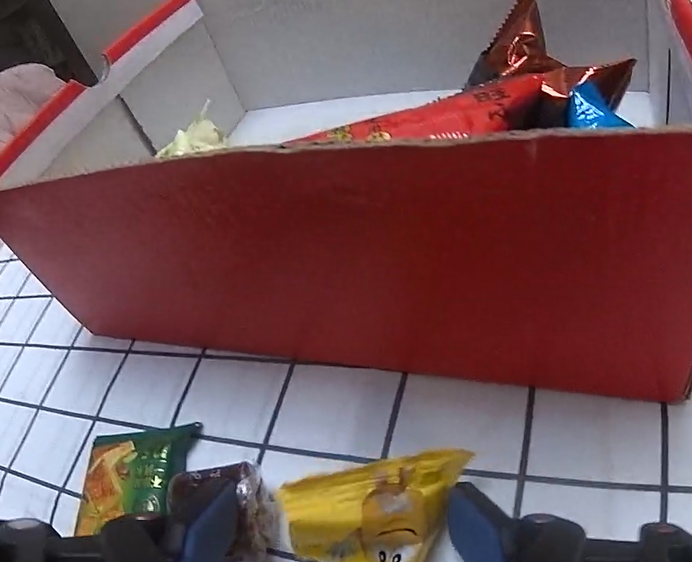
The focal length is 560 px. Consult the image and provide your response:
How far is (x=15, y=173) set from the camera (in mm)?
223

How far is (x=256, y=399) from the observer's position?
21.4 cm

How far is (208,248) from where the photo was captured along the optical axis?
169 mm

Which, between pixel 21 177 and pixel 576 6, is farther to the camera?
pixel 576 6

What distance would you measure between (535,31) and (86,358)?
0.27m

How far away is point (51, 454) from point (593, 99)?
282 mm

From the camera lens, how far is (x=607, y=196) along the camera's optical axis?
105 millimetres

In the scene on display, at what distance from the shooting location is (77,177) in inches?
6.20

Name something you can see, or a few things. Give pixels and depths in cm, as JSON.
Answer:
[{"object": "red snack bag", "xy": [431, 121], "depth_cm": 18.0}]

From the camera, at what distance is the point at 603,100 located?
193 millimetres

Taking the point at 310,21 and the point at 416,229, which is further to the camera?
the point at 310,21

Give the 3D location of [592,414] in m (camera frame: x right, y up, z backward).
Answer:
(0.082, -0.042, -0.168)

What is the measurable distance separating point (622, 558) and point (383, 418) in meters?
0.12

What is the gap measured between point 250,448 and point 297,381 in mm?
32

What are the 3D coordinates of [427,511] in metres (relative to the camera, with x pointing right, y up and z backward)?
(0.020, -0.057, -0.128)

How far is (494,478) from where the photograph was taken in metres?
0.16

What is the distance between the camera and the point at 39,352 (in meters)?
0.28

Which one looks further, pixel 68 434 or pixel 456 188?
pixel 68 434
